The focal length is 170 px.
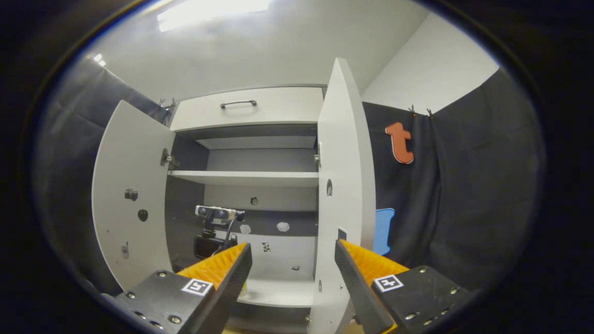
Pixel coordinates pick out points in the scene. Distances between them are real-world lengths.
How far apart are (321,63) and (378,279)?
1.802 metres

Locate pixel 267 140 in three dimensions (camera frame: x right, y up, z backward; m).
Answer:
(-0.104, 0.107, -0.572)

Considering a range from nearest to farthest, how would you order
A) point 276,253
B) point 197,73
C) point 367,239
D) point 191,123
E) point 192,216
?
point 367,239, point 191,123, point 192,216, point 276,253, point 197,73

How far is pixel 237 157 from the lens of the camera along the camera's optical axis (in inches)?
27.69

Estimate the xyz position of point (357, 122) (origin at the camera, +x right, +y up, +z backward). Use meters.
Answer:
(0.064, 0.053, -0.162)

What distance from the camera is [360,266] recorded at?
9.0 cm

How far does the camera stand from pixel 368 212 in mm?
138

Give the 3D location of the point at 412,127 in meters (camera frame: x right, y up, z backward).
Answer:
(0.689, 0.276, -0.798)

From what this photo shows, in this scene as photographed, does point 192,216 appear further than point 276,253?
No

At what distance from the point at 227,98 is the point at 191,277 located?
20.72 inches

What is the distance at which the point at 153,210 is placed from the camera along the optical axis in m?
0.303

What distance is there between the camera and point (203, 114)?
0.430m

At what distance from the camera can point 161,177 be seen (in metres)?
0.353

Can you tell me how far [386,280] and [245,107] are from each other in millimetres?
508

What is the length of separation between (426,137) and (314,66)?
4.199 feet

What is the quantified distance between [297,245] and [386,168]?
60.4 cm

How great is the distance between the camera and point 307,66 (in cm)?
139.7

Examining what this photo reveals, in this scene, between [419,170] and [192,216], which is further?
[419,170]

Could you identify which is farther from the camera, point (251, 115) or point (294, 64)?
point (294, 64)

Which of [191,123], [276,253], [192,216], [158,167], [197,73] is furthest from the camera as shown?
[197,73]

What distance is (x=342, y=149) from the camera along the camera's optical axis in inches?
8.26

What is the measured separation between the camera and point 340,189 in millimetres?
216

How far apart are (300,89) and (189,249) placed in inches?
29.79
